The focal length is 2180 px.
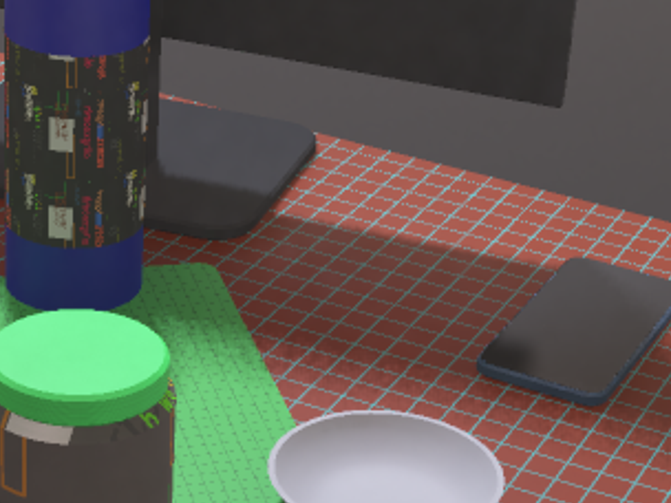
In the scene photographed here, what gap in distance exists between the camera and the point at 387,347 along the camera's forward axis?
118.2 centimetres

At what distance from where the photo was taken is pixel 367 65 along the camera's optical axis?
1293 mm

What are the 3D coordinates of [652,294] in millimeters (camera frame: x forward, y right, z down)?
(1241, 180, 24)

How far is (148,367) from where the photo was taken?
889 millimetres

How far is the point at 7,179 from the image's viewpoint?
117.9cm

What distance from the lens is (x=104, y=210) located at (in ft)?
3.83

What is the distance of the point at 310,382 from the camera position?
1.14 metres

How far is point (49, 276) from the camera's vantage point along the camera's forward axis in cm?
118.2

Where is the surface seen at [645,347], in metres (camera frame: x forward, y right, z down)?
(1.192, 0.170, 0.052)

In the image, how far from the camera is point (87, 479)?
87.8 centimetres

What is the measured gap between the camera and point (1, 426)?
0.88 m

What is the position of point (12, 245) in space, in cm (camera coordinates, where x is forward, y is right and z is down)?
(119.1, -17.6, -0.3)
